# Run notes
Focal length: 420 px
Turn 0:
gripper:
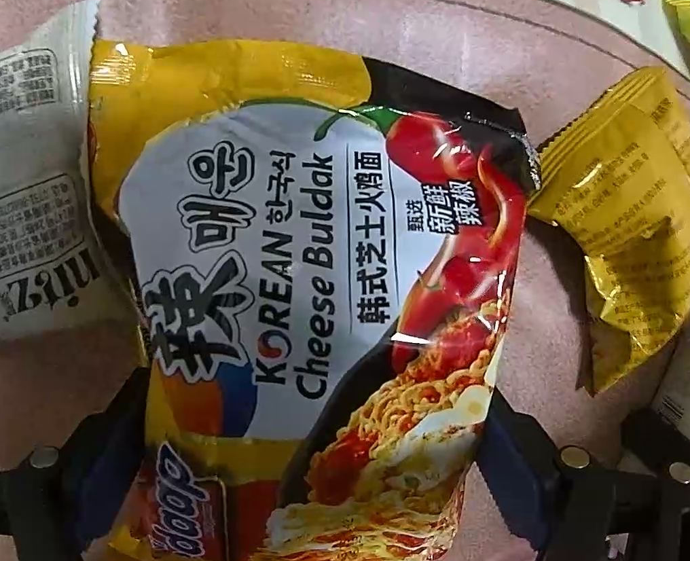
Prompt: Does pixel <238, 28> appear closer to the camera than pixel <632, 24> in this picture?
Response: Yes

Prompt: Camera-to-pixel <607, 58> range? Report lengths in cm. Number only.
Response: 15.2

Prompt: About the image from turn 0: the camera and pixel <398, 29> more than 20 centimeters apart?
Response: No

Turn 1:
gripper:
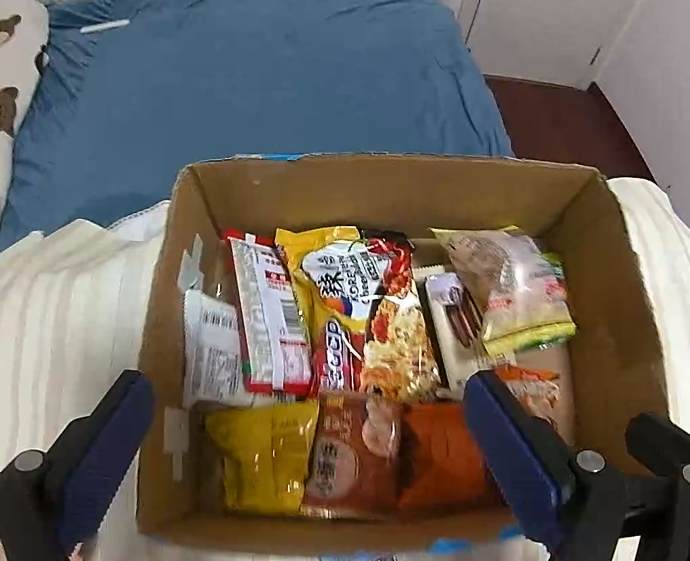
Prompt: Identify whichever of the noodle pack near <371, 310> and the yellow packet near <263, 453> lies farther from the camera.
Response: noodle pack

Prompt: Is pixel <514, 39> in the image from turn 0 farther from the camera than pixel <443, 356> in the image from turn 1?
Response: No

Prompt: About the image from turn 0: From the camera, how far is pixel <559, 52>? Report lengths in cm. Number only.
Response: 14.6

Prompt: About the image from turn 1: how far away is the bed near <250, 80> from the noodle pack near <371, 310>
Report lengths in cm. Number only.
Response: 107.5

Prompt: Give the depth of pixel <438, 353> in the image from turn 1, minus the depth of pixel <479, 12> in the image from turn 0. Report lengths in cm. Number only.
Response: 20.9

